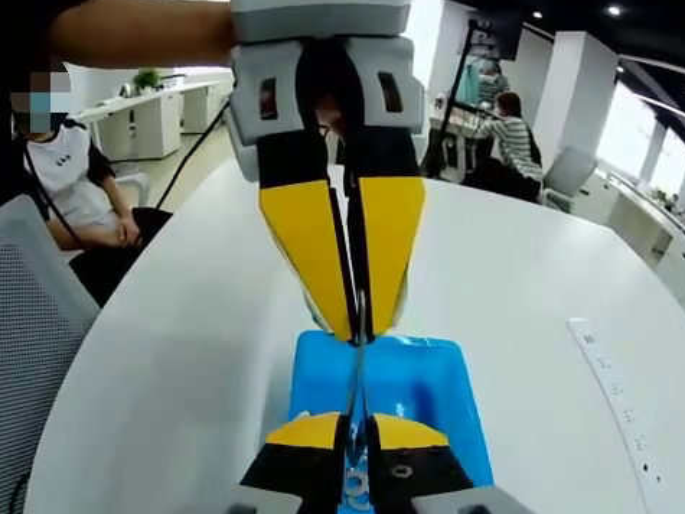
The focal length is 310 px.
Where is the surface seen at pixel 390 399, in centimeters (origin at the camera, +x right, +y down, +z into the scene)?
(3.7, 11.4, 22.4)

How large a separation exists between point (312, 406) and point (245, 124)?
7.81 inches

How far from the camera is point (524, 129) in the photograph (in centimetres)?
168.7

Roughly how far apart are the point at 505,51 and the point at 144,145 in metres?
3.393

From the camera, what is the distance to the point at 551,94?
2.972 metres

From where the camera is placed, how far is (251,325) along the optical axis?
0.274 metres

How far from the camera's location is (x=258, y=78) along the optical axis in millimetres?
105

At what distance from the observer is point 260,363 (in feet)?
0.791

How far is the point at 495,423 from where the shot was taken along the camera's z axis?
0.688 feet

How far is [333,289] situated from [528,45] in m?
4.899

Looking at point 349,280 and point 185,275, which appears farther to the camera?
point 185,275

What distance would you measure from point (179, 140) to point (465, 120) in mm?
3029

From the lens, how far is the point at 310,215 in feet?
0.283

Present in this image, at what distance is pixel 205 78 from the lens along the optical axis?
353.0 centimetres

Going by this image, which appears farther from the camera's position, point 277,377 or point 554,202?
point 554,202

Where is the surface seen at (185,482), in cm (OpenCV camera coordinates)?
(-11.1, 15.1, 14.5)

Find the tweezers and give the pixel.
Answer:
[359,363]

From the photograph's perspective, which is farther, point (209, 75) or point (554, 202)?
point (209, 75)
